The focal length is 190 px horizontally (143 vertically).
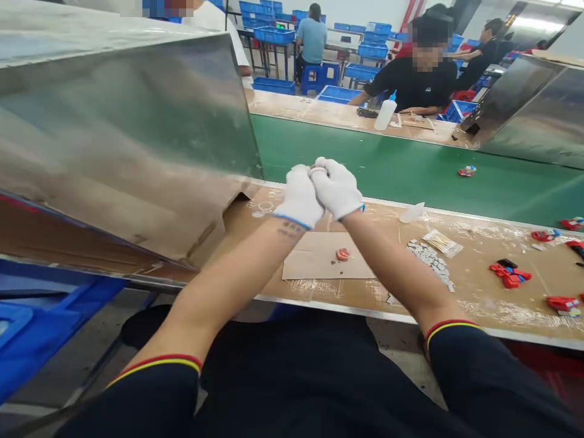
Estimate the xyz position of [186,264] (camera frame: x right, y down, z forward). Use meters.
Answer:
(-0.189, 0.113, 0.393)

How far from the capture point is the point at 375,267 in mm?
271

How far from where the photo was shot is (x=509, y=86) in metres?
0.656

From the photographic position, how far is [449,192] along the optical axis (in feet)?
3.395

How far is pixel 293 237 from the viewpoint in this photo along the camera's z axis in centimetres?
26.5

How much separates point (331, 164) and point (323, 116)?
916 millimetres

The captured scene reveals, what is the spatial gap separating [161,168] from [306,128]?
36.40 inches

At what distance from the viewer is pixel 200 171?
356mm

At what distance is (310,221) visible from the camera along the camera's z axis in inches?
10.91

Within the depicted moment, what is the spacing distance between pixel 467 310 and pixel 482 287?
97 millimetres

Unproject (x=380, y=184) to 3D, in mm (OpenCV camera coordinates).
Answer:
(559, -287, 1121)

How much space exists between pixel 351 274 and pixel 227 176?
39.6cm

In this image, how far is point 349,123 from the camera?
964 mm

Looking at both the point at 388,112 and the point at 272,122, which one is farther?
the point at 272,122

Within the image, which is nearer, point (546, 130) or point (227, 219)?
point (227, 219)

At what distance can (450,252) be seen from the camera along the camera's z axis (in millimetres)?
434

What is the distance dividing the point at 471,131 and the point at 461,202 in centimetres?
56.9

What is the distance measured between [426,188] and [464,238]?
2.438 feet

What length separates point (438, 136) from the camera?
36.36 inches

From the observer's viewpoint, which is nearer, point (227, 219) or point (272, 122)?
point (227, 219)

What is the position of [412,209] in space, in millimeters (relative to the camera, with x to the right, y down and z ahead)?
(327, -36, 468)
